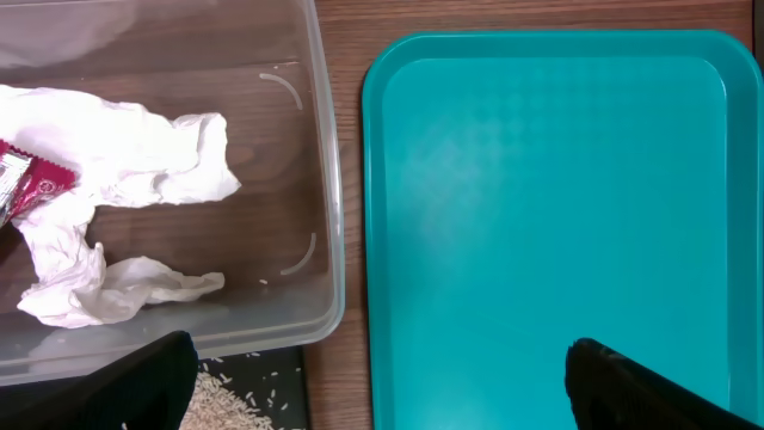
> Looking at the gripper, is the red wrapper at column 30, row 192 off to its left or its right?
left
> The red wrapper at column 30, row 192 is how far from the camera? Spell it out.
twenty-three centimetres
